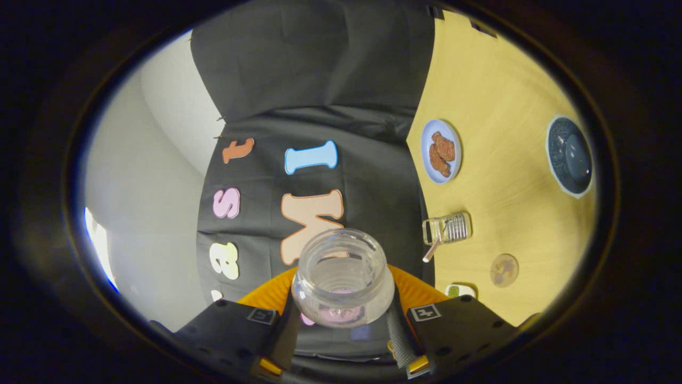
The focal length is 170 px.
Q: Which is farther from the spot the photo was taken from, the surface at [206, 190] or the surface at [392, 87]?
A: the surface at [206, 190]
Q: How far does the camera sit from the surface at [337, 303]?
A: 8.5 centimetres
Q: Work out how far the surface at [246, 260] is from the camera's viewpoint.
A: 73.5 centimetres
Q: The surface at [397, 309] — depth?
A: 7.8 centimetres
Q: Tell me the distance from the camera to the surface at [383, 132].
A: 89.5 centimetres
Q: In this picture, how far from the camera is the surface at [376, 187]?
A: 77.6 centimetres
